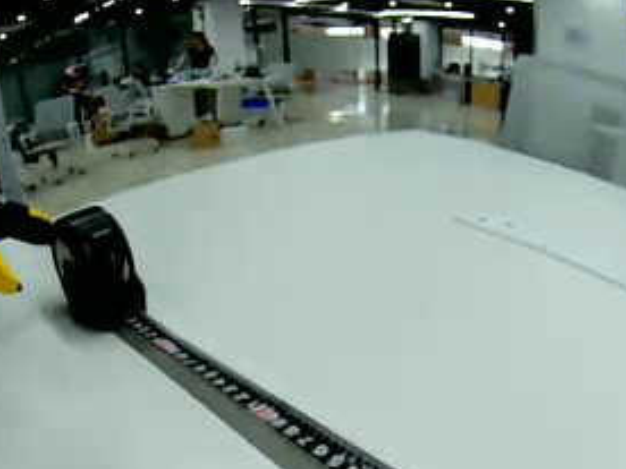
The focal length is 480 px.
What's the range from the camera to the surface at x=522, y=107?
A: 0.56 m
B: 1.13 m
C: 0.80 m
B
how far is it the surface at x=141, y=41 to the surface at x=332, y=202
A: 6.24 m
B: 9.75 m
A
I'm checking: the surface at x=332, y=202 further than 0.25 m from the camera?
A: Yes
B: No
A
